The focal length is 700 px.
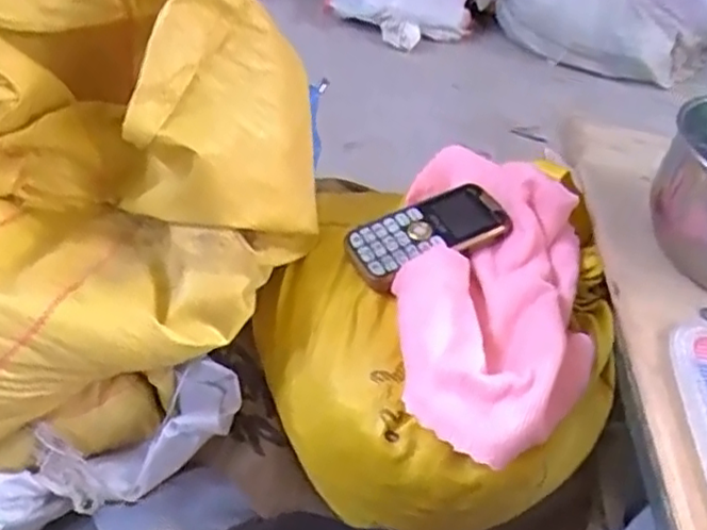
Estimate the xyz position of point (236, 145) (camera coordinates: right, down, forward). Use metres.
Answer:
(-0.077, -0.079, 0.471)

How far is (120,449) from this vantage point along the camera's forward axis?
22.74 inches

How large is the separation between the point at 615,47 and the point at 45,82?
66.86 inches

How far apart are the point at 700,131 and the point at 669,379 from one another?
0.922 ft

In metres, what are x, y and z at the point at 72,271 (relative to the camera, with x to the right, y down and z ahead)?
(-0.194, 0.005, 0.498)

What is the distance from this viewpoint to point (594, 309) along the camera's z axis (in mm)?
582

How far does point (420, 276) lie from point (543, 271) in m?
0.101

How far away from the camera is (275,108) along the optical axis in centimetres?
50.6

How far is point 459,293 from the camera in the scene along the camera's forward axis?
19.85 inches

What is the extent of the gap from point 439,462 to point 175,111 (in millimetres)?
286

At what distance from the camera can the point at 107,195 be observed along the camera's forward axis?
0.576 meters

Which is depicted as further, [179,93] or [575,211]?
[575,211]

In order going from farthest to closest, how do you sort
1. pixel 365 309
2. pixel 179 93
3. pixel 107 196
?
1. pixel 107 196
2. pixel 365 309
3. pixel 179 93

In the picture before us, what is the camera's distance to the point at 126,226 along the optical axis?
22.14 inches

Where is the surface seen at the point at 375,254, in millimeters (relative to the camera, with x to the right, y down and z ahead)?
(17, -8, 532)

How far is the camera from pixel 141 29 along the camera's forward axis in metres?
0.542

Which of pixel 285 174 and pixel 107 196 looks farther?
pixel 107 196

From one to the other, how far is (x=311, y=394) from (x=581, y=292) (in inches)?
9.48

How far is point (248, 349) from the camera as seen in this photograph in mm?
579

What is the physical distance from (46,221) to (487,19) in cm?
147.4

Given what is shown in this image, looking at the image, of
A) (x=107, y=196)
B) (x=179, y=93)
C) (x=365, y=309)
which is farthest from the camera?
(x=107, y=196)

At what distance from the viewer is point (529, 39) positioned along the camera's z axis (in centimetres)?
200.9

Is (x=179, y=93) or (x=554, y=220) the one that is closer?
(x=179, y=93)
